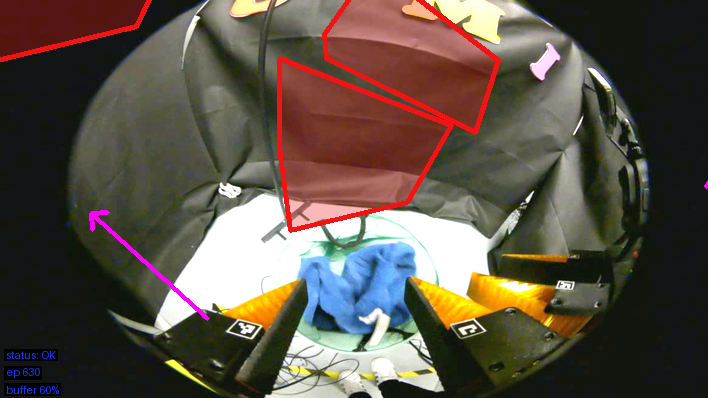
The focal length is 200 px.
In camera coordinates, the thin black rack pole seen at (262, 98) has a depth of 37.7 centimetres.
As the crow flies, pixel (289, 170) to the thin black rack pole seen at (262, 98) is 42.4 centimetres.
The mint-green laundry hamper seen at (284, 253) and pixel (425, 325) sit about 32.8 centimetres from each other.
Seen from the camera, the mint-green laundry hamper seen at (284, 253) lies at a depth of 36.4 centimetres.
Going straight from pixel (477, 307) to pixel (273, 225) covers 78.7 centimetres.
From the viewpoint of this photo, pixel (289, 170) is 77.3 centimetres away.
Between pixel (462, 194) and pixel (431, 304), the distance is 94.0 centimetres.
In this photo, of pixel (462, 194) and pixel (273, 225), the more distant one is pixel (462, 194).
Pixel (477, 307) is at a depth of 8.8 centimetres.
